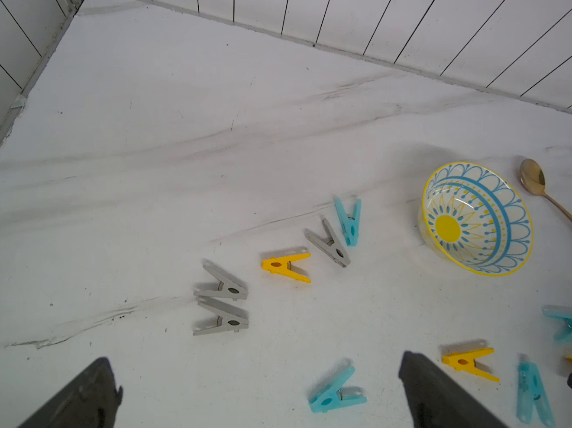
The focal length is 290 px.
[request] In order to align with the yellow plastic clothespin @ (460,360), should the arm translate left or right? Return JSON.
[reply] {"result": "right"}
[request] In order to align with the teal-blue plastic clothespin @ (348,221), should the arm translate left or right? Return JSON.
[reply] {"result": "right"}
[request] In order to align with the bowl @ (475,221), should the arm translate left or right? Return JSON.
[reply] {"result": "right"}
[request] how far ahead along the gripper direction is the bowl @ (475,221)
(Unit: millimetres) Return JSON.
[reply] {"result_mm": 243}
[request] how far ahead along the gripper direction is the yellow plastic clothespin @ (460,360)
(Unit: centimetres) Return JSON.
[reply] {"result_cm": 14.3}
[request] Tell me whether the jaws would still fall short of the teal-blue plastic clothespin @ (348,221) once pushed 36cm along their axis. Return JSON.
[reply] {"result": false}
